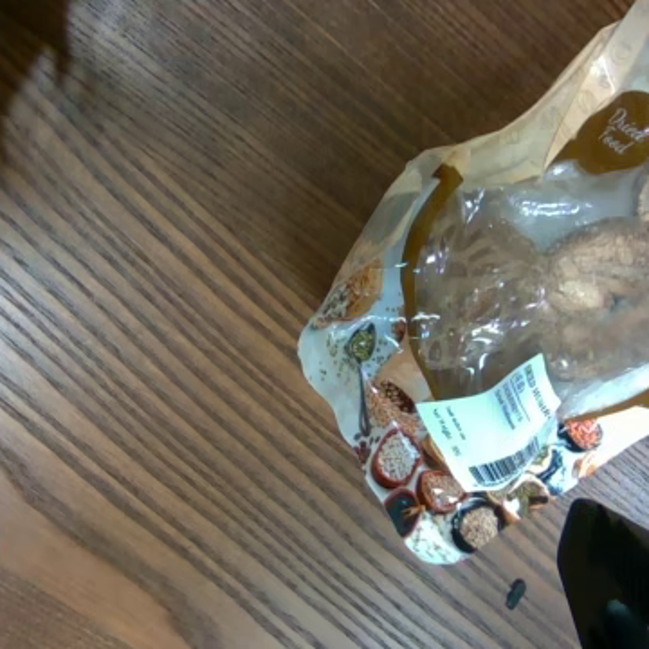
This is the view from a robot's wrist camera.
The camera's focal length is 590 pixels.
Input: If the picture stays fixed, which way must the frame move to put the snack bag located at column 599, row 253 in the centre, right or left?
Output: right
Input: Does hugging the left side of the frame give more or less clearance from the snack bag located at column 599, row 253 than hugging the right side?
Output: more
